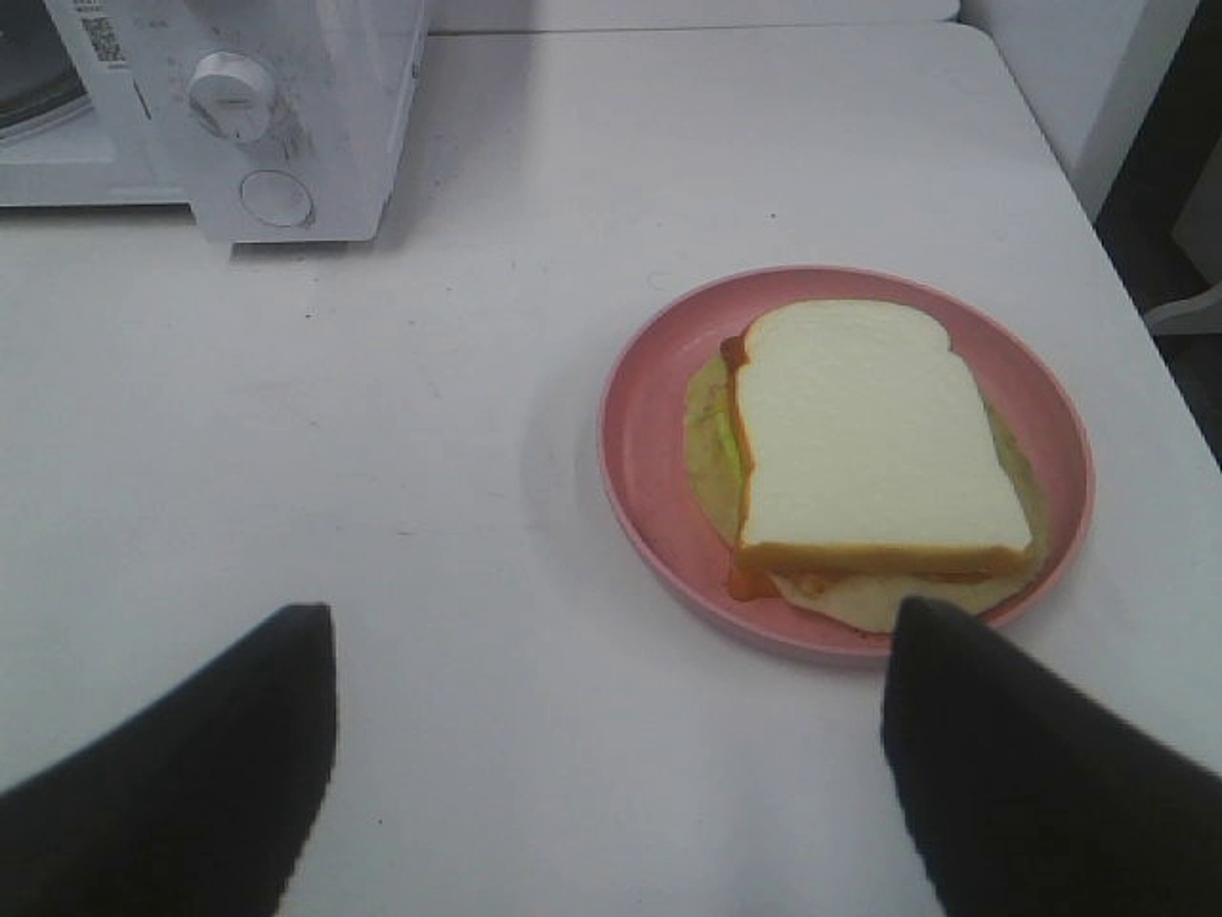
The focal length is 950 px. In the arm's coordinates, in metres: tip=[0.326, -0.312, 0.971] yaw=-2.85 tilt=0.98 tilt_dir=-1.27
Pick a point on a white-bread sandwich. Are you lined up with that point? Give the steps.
White-bread sandwich: pixel (869, 461)
Spot straight below the gripper: below the image
Error right in the image ≈ 0.101 m
Error up in the image ≈ 0.153 m
Image right, in the arm's axes = (cos(yaw), sin(yaw)) = (cos(-2.85), sin(-2.85)) = (-0.958, -0.287)
Image up, in the arm's axes = (-sin(yaw), cos(yaw)) = (0.287, -0.958)
Move = error right × image right + error up × image up = 0.101 × (-0.958, -0.287) + 0.153 × (0.287, -0.958) = (-0.053, -0.176) m
Target = tip + move = (0.326, -0.312) + (-0.053, -0.176) = (0.273, -0.488) m
Length of the move = √((-0.053)² + (-0.176)²) = 0.184 m
Lined up (within 0.02 m)? 0.184 ≥ 0.02, so no
